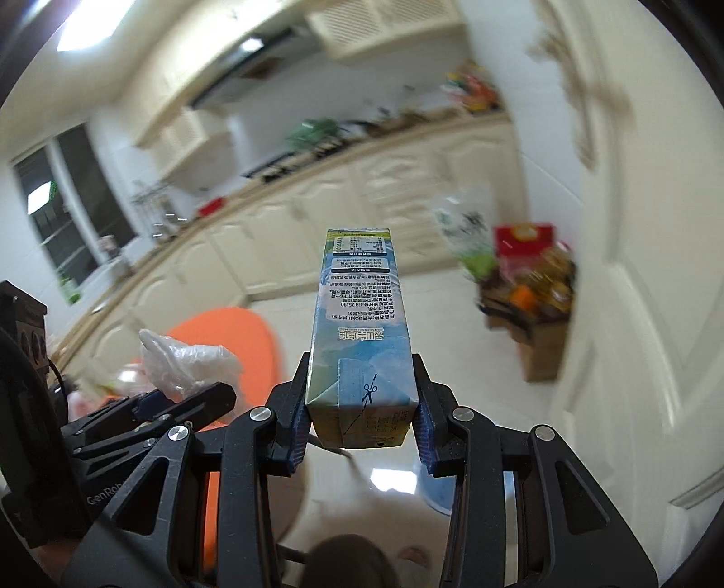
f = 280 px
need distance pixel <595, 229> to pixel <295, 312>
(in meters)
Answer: Around 1.667 m.
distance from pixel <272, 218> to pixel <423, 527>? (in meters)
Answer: About 1.665 m apart.
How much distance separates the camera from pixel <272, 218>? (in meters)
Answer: Roughly 1.585 m from the viewpoint.
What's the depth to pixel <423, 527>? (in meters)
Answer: Close to 0.589 m.
